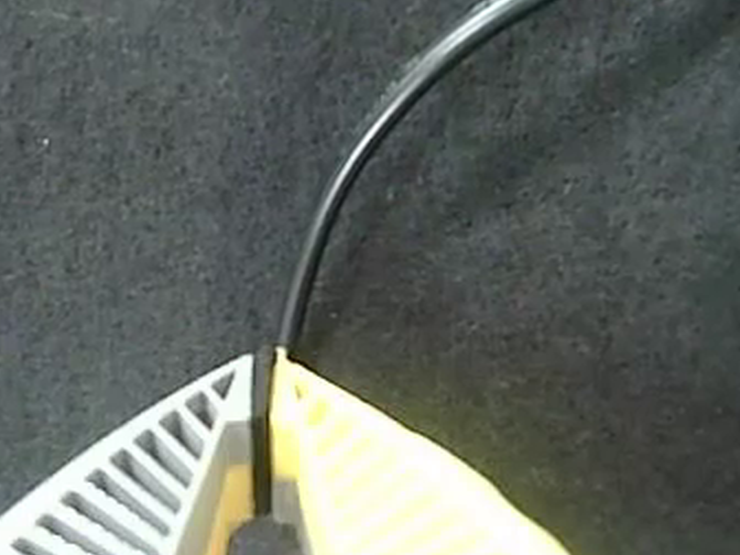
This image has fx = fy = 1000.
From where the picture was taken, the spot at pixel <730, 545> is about 13 centimeters away.
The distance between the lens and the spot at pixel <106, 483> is 10 centimeters.
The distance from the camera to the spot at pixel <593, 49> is 13 centimeters.
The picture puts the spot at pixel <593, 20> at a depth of 13 centimeters.
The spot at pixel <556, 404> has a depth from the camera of 13 centimeters.
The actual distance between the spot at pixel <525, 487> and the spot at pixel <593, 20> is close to 6 centimeters.
